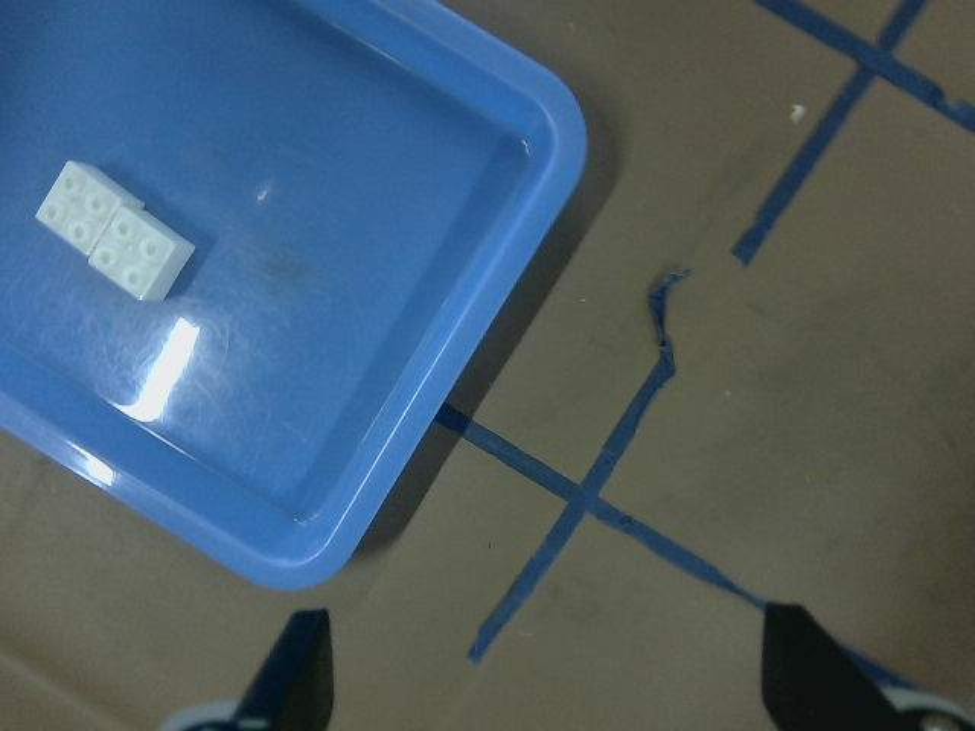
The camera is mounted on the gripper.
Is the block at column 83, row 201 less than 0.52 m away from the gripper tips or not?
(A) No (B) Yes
B
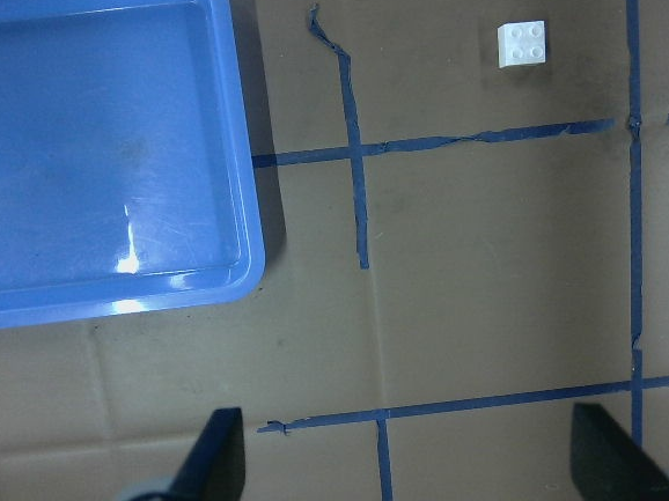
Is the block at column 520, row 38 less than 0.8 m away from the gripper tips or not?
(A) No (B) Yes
B
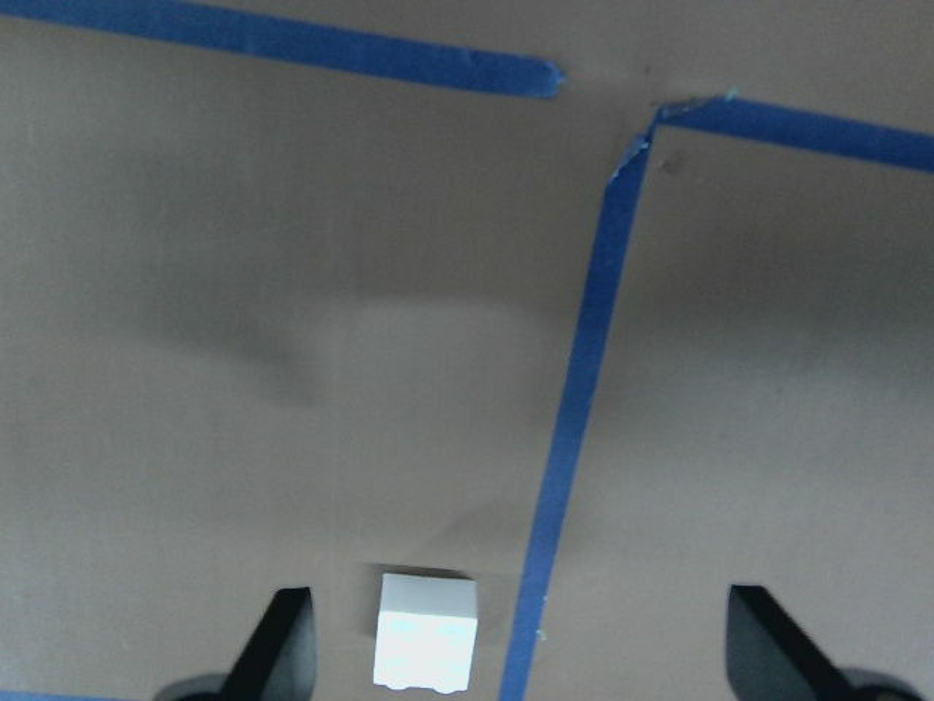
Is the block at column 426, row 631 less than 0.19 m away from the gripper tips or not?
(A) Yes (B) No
A
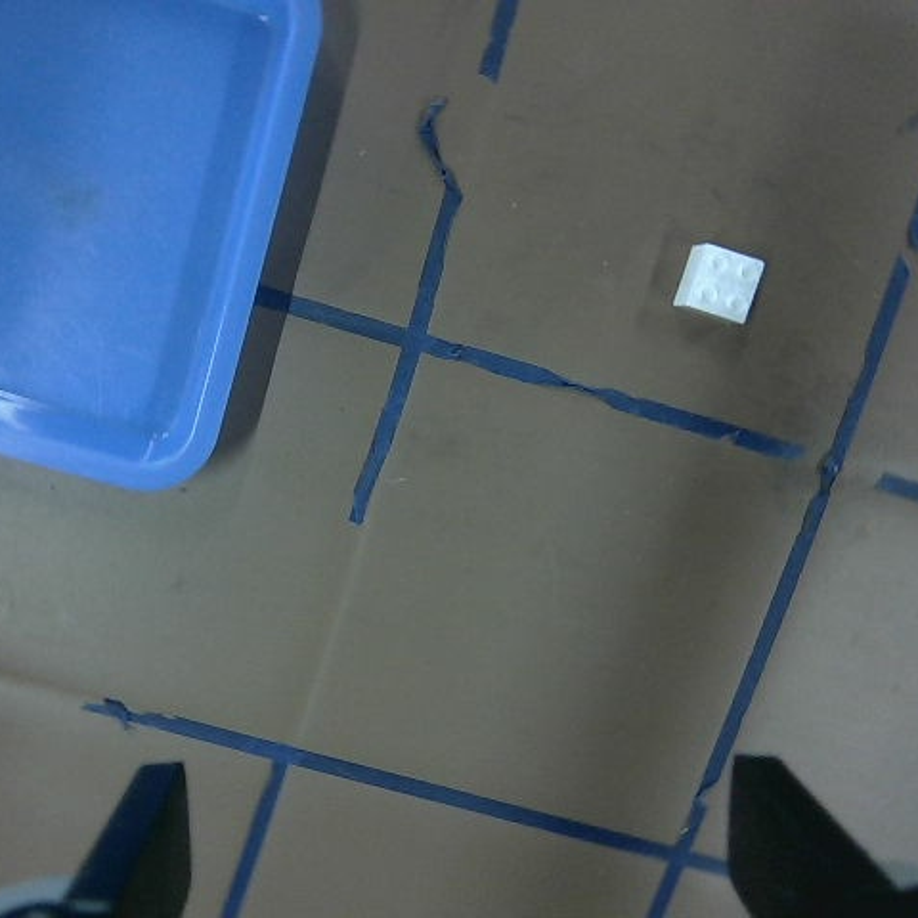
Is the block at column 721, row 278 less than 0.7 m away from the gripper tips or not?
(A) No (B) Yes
B
